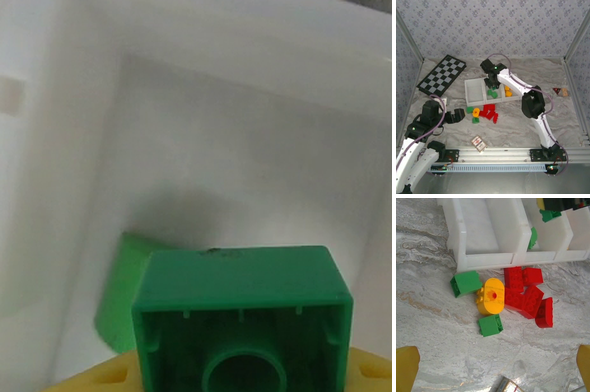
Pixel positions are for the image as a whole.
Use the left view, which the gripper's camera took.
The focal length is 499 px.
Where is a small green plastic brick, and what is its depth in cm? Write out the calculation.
Position in the image: (241, 304)
Endpoints: (142, 370), (345, 370)
Size in the image = 345 − 142 = 203 px
True size ≈ 2.9 cm
Distance from the camera = focal length × true size ÷ size in the image = 499 × 2.9 ÷ 203 = 7.1 cm
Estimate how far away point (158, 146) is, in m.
0.172
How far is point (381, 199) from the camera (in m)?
0.179
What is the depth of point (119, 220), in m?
0.173
